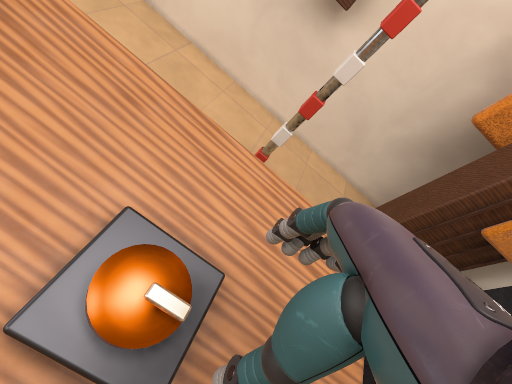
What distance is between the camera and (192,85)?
167.0 centimetres

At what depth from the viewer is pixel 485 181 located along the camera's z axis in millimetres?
1178

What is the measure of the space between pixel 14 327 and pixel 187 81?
1.692 meters

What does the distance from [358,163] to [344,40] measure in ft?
2.886

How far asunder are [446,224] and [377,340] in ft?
5.142

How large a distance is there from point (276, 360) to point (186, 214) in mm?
270

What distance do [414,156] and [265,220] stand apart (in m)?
1.819

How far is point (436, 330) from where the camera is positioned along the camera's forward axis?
0.211 feet

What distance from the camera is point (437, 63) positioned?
1.453m

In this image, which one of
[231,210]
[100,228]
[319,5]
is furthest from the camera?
[319,5]

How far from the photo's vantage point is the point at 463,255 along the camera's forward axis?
1.413 meters

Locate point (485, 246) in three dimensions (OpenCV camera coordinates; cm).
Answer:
(117.2, 27.8, 132.9)

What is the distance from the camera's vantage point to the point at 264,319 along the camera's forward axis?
344 mm

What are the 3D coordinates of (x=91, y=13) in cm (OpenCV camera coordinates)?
(-93.8, -101.8, 148.4)

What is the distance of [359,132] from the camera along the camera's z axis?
73.58 inches

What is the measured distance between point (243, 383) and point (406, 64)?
1.837m

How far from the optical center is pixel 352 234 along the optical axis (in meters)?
0.107

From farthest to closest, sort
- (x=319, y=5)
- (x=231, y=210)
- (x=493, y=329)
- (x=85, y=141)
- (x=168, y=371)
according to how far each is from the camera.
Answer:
1. (x=319, y=5)
2. (x=231, y=210)
3. (x=85, y=141)
4. (x=168, y=371)
5. (x=493, y=329)

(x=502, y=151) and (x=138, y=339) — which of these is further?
(x=502, y=151)

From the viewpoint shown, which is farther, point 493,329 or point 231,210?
point 231,210

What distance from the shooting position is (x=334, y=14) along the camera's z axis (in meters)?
1.476

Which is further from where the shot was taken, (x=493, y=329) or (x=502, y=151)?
(x=502, y=151)

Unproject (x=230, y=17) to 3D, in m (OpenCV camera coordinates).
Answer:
(-0.165, -1.127, 1.681)
